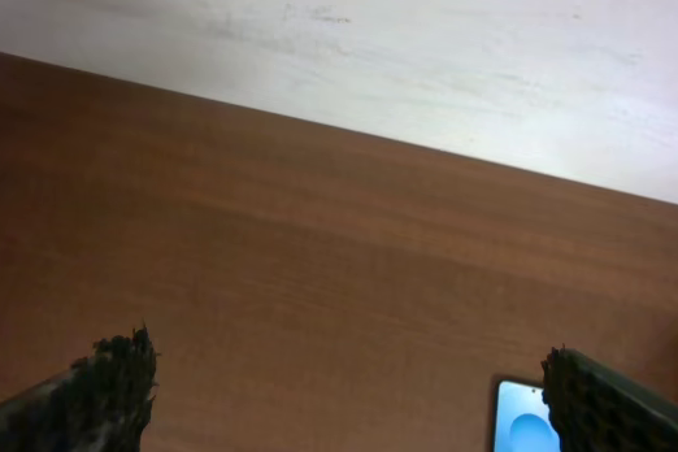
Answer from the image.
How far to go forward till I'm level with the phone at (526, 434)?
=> Close to 21 cm.
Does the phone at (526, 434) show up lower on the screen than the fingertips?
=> Yes.
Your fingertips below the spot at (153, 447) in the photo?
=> No.
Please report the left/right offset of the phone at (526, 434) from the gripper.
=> Approximately 17 cm to the right.
